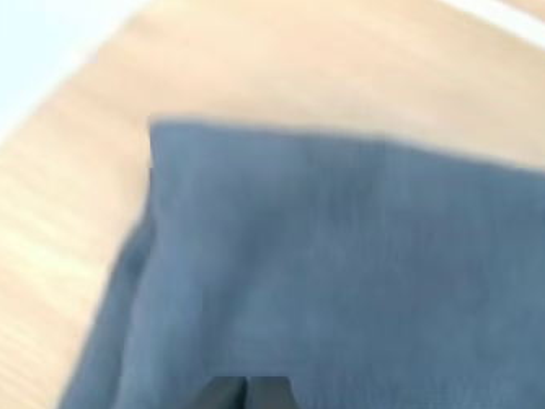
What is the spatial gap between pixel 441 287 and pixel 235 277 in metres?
0.069

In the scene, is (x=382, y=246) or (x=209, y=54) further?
(x=209, y=54)

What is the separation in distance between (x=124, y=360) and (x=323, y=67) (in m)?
0.141

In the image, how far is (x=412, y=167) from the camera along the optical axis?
229 mm

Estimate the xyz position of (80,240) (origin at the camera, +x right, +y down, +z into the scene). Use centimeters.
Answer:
(-6.6, 1.3, 22.5)

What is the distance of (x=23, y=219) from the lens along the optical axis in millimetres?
227

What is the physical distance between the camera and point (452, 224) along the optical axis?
8.59 inches

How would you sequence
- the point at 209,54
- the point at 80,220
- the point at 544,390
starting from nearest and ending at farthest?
the point at 544,390, the point at 80,220, the point at 209,54

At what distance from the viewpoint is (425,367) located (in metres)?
0.197

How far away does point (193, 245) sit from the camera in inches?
8.33

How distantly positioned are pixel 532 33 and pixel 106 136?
188 mm

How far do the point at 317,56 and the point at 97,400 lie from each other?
0.518ft

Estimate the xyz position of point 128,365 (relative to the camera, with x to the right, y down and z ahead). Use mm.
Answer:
(-44, 50, 196)

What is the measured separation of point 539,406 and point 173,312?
0.394 feet

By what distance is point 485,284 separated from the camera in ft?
0.686

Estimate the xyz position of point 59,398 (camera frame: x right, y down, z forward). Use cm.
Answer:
(-6.7, 6.2, 20.2)

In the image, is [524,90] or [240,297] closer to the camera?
[240,297]

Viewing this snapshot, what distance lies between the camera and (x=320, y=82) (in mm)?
260

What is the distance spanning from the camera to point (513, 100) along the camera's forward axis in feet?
0.864

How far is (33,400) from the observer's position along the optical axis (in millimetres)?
202

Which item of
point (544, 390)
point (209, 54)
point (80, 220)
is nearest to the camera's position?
point (544, 390)

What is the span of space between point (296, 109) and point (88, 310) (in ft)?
0.357

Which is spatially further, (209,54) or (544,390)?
(209,54)
